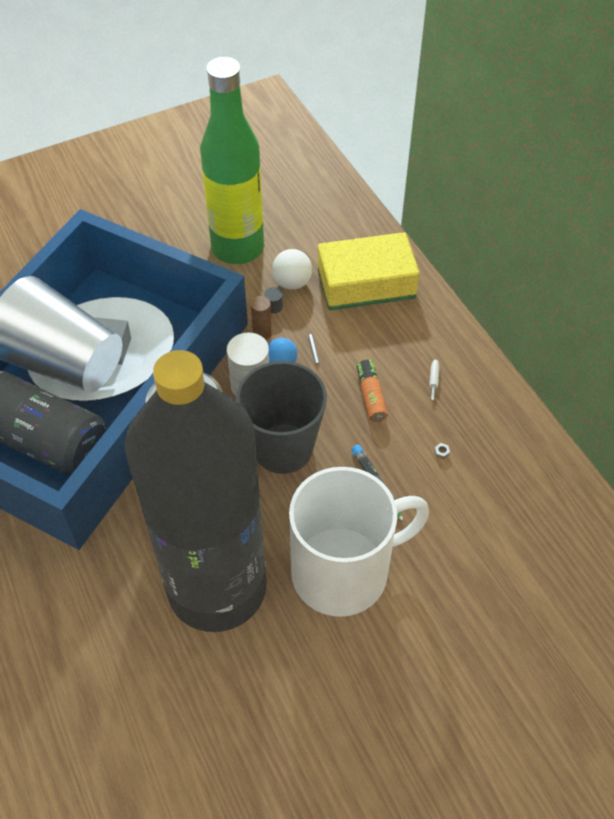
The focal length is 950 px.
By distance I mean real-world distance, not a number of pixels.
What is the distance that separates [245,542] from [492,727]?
25.6 cm

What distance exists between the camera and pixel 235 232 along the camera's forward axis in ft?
3.324

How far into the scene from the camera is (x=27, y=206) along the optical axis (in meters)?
1.106

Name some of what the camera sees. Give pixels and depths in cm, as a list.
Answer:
- ball (282, 350): 94.5 cm
- cap (275, 299): 99.7 cm

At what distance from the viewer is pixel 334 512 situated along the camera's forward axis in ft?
2.739

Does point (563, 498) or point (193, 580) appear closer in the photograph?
point (193, 580)

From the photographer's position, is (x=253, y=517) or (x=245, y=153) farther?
(x=245, y=153)

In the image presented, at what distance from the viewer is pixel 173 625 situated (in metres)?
0.812

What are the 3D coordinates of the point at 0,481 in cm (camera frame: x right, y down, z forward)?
(-26.3, 6.2, 81.6)

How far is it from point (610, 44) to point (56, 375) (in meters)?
0.666

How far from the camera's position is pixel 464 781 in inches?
29.11

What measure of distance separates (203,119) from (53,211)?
0.762ft

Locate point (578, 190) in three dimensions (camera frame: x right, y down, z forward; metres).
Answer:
(0.327, -0.264, 1.146)

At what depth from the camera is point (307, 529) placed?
0.836 m

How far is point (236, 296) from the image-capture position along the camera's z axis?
0.945 m

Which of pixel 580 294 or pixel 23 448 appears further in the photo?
pixel 580 294

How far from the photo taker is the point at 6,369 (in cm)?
96.6

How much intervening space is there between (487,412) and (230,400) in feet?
1.243
